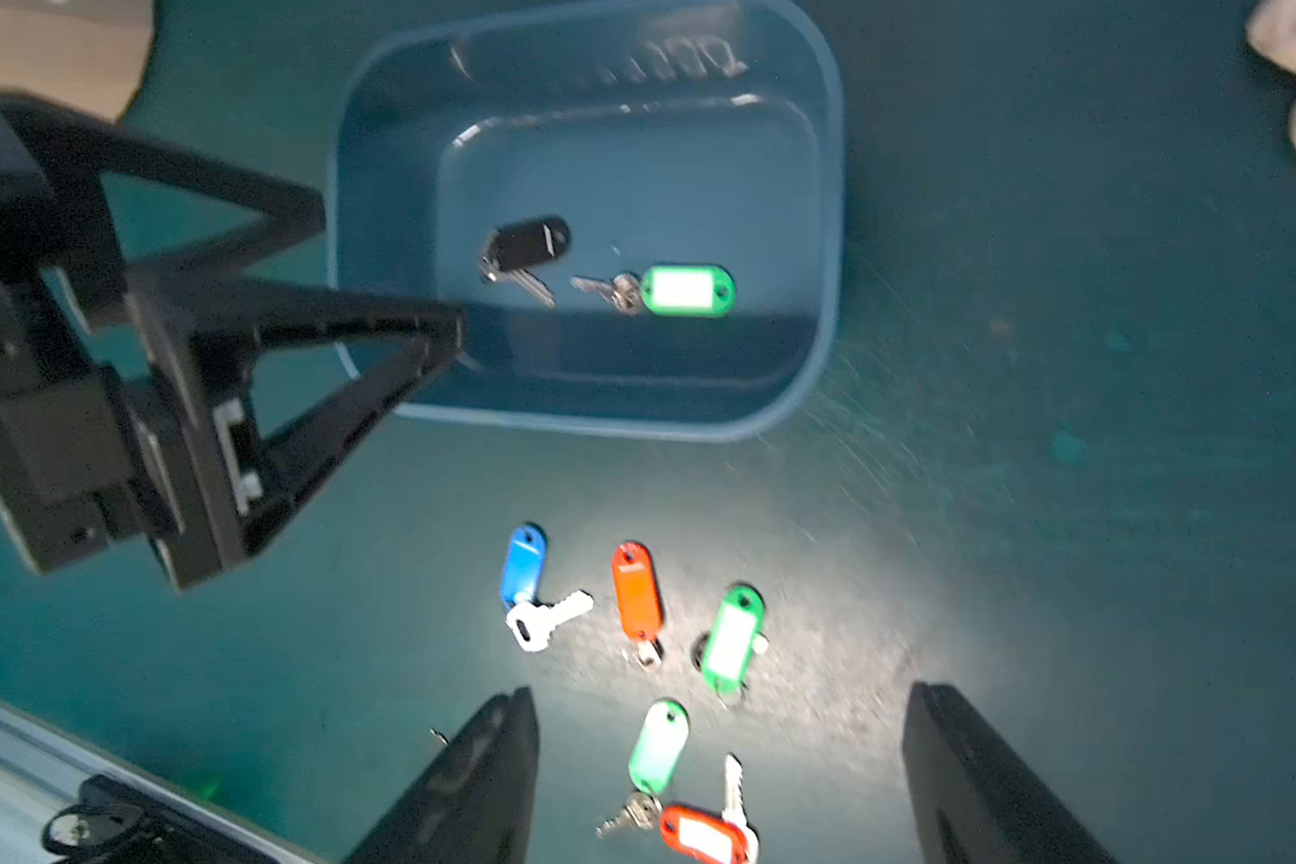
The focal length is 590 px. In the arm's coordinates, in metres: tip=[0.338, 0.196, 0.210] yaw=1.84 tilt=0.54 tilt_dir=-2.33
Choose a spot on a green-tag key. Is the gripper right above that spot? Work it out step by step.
Green-tag key: at (682, 288)
Where the gripper would land: (839, 516)
Gap right in the picture ≈ -0.077 m
Gap up in the picture ≈ 0.104 m
Picture right, in the arm's axes = (cos(yaw), sin(yaw)) = (cos(1.84), sin(1.84)) = (-0.266, 0.964)
Picture up, in the arm's axes = (-sin(yaw), cos(yaw)) = (-0.964, -0.266)
Move = gap right × picture right + gap up × picture up = -0.077 × (-0.266, 0.964) + 0.104 × (-0.964, -0.266) = (-0.080, -0.102) m
New position = tip + move = (0.338, 0.196) + (-0.080, -0.102) = (0.258, 0.094) m
Length of the move = √((-0.080)² + (-0.102)²) = 0.130 m
Lined up (within 0.02 m)? 0.130 ≥ 0.02, so no
